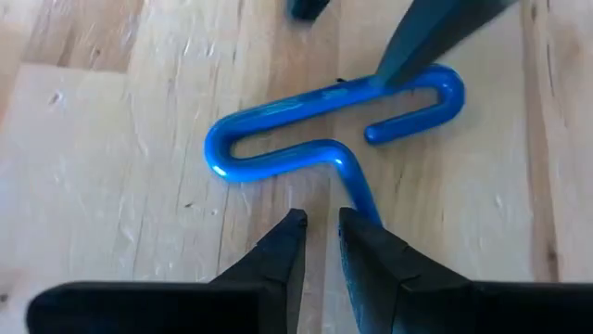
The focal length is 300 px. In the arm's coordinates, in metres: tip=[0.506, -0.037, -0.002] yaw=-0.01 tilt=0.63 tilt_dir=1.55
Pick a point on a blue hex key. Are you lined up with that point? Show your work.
Blue hex key: pixel (322, 152)
Going straight down, the gripper lands at: (326, 222)
Error right in the image ≈ -0.001 m
Error up in the image ≈ 0.026 m
Image right, in the arm's axes = (cos(yaw), sin(yaw)) = (cos(-0.01), sin(-0.01)) = (1.000, -0.010)
Image up, in the arm's axes = (-sin(yaw), cos(yaw)) = (0.010, 1.000)
Move = error right × image right + error up × image up = -0.001 × (1.000, -0.010) + 0.026 × (0.010, 1.000) = (-0.001, 0.026) m
Goal = tip + move = (0.506, -0.037) + (-0.001, 0.026) = (0.505, -0.011) m
Length of the move = √((-0.001)² + 0.026²) = 0.026 m
Lined up (within 0.02 m)? 0.026 ≥ 0.02, so no
